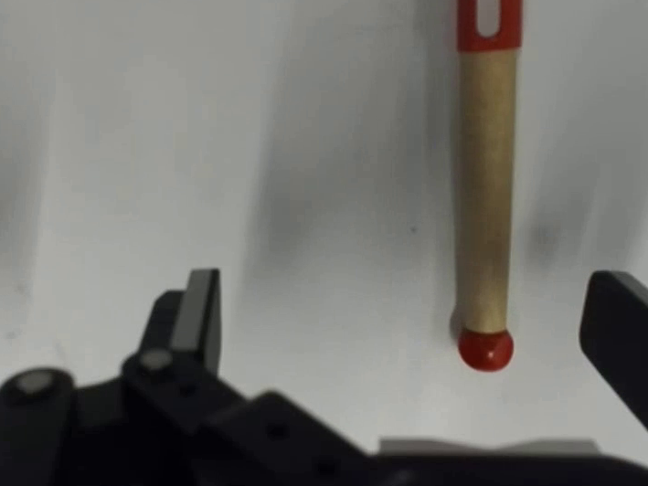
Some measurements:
1. Find the distance between the spot at 374,51 and the camera. (in centimetres) Digits only.
18
2. How far back from the lens is the thin marker seen at 487,127, in centimetres? Digits only.
17
3. Is it the case that the spot at 76,485 is closer to the camera than the spot at 496,47? True or false?
True
4. How far back from the lens is the spot at 405,125, in centimetres? Digits only.
18
